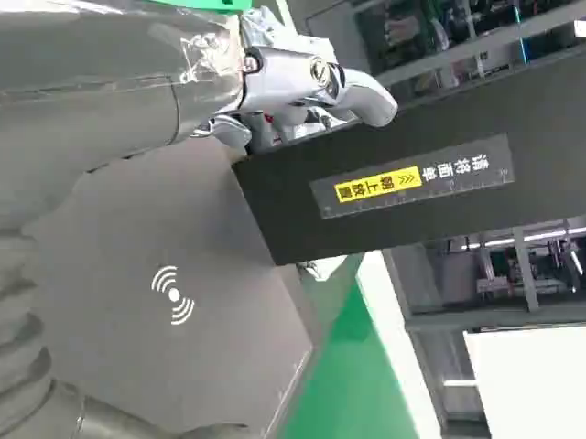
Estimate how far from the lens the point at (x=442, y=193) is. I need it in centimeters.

39.4 cm.

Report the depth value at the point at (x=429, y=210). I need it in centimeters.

40.7 cm.

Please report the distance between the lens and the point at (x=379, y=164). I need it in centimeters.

40.6 cm.

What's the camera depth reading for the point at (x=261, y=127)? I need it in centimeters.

49.2 cm.

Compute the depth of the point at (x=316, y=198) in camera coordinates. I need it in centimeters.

44.6 cm.

